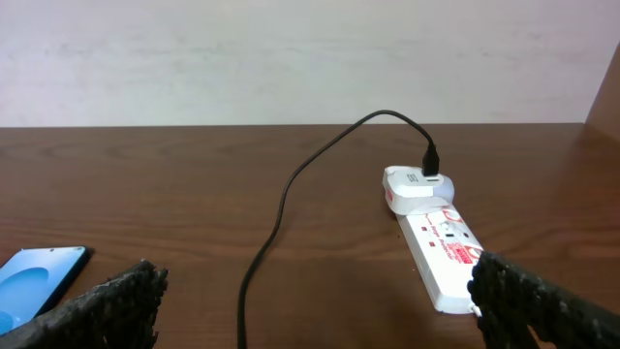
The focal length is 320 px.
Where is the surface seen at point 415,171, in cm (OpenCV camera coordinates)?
(12.1, -0.2, 35.3)

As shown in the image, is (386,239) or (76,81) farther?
(76,81)

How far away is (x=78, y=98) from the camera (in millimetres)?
591

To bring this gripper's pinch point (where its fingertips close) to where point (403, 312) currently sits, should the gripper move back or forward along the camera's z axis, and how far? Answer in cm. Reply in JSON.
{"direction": "forward", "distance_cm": 17.6}

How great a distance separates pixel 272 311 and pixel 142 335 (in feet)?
0.667

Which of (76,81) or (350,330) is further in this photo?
(76,81)

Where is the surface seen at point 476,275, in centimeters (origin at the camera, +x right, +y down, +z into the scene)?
(5.0, 3.1, 9.3)

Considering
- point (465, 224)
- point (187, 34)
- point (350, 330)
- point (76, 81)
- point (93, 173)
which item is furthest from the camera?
point (76, 81)

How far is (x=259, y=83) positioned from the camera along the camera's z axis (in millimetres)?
581

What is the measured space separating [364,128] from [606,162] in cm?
38.7

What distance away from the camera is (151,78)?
0.573 meters

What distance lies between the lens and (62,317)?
65 millimetres

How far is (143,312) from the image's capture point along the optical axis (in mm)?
85

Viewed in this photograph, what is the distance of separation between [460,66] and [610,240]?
35.5 centimetres

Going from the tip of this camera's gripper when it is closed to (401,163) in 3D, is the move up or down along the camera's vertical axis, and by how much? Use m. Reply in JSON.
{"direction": "up", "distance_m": 0.050}

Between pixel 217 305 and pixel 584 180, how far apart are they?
0.517m

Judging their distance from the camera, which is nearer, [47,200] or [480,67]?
[47,200]

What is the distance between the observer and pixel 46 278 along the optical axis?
0.290 m

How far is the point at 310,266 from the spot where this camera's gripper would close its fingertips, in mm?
229

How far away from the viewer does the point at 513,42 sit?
21.57 inches

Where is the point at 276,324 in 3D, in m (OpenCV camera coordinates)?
(-0.025, 0.126, 0.262)

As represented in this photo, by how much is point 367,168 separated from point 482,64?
30.9 cm

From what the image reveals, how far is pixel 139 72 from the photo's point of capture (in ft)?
1.859

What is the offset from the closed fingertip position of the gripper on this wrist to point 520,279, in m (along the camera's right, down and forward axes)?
(0.052, -0.009, -0.020)

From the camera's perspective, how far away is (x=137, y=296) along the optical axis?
0.082m

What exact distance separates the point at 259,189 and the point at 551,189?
0.404 m

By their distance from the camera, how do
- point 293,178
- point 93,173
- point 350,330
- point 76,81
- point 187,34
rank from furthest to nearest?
point 76,81 → point 187,34 → point 93,173 → point 293,178 → point 350,330
